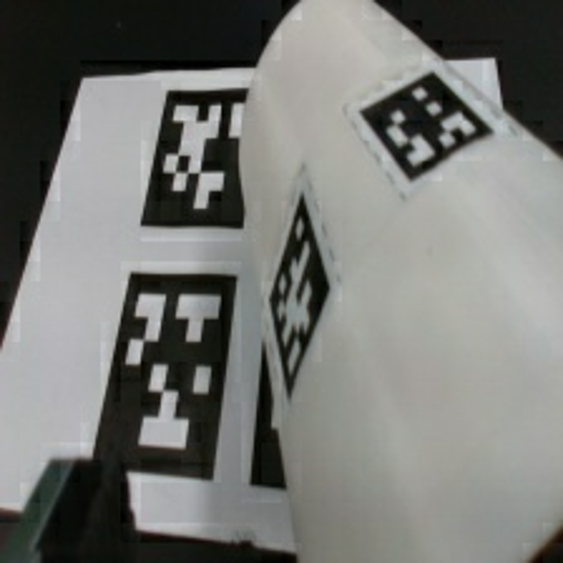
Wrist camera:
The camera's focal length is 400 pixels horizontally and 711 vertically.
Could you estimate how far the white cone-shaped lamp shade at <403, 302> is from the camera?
I'd estimate 2.7 inches.
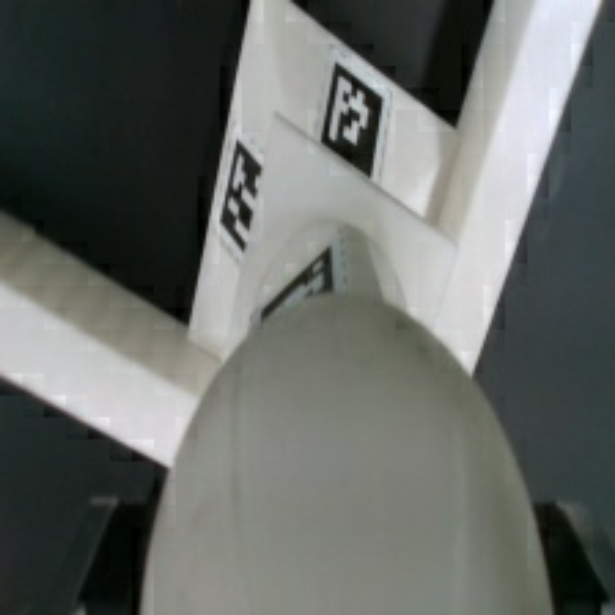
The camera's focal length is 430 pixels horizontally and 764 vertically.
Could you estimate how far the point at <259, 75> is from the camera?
I'd estimate 6.2 inches.
